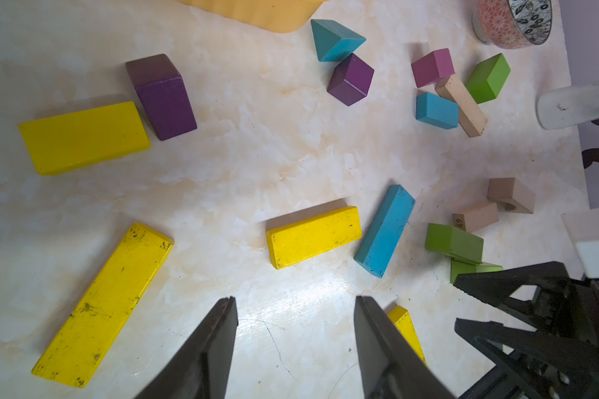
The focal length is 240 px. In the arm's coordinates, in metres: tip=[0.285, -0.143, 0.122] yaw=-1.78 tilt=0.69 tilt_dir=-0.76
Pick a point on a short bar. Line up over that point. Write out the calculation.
Short bar: pixel (315, 237)
Going straight down, the gripper lands at: (240, 257)
Offset right in the picture ~ 0.063 m
Offset up in the picture ~ 0.013 m
Picture right, in the arm's axes = (cos(yaw), sin(yaw)) = (cos(-1.78), sin(-1.78)) = (-0.208, -0.978)
Picture up, in the arm's axes = (-sin(yaw), cos(yaw)) = (0.978, -0.208)
Move = offset right * picture right + offset up * picture up = 0.063 * (-0.208, -0.978) + 0.013 * (0.978, -0.208) = (0.000, -0.064) m
New position = tip + move = (0.285, -0.143) + (0.000, -0.064) = (0.285, -0.207) m
Length of the move = sqrt(0.000**2 + (-0.064)**2) = 0.064 m
Lined up to begin with (within 0.02 m)? 0.064 >= 0.02, so no
